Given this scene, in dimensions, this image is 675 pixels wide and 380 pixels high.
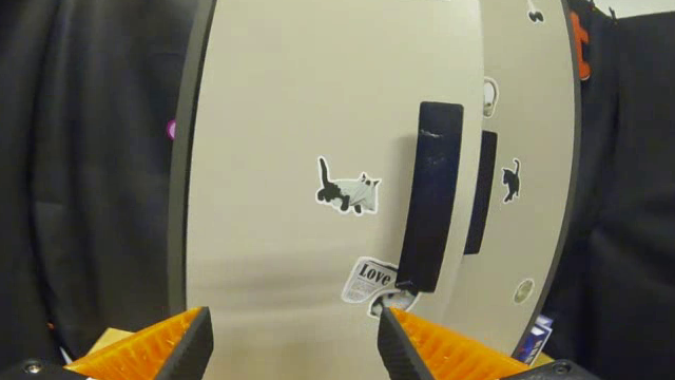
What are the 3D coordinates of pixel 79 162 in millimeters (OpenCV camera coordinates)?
(-526, -56, 544)

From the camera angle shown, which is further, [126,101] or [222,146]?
[126,101]

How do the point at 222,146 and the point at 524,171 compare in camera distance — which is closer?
the point at 222,146

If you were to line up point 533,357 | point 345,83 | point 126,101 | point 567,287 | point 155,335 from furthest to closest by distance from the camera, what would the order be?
point 567,287, point 126,101, point 533,357, point 345,83, point 155,335

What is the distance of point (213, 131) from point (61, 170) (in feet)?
1.603

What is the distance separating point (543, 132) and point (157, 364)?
1.460ft

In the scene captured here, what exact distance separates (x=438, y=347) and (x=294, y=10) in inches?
11.85

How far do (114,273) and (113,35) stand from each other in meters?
0.603

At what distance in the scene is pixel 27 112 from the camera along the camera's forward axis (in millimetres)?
415

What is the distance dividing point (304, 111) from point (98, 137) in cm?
54.4

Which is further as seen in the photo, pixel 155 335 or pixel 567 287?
pixel 567 287

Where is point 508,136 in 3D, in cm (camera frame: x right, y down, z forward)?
(19.9, -6.5, 35.0)

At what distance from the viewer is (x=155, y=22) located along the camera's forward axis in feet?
1.768

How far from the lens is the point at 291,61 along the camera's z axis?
0.267 m

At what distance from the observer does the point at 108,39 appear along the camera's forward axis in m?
0.516

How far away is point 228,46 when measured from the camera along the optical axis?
27.4 centimetres

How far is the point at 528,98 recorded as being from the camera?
13.74 inches

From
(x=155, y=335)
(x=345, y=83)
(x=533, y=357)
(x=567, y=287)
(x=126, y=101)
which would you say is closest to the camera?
(x=155, y=335)

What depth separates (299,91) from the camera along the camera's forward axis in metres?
0.268

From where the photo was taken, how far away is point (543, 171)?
0.372 metres

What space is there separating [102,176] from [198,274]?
46.5 cm

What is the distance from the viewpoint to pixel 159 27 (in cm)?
54.5

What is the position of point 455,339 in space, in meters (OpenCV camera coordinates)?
(0.047, 0.066, 0.115)
